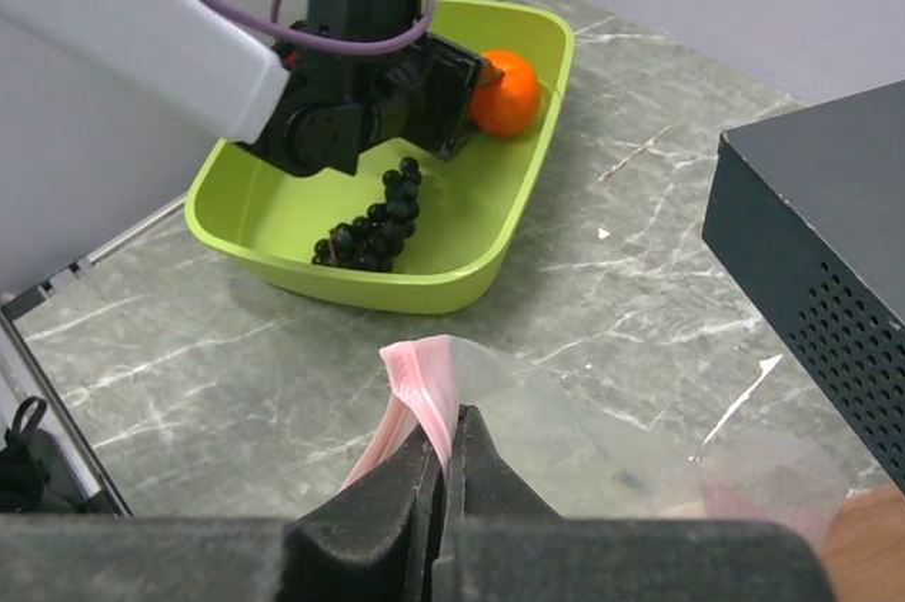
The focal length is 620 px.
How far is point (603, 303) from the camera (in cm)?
51.4
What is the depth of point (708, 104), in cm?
63.1
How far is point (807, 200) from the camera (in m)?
0.171
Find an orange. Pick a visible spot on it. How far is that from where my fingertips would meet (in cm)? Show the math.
Where the fingertips would meet: pixel (453, 417), depth ≈ 14.9 cm
Orange: pixel (506, 100), depth ≈ 57.7 cm
Ahead = object depth − fingertip depth = 57.7 − 14.9 = 42.8 cm
Right of the fingertips ≈ 3.2 cm
Down from the fingertips ≈ -24.2 cm
Total distance = √(ahead² + right² + down²) = √(42.8² + 3.2² + (-24.2)²) = 49.3 cm
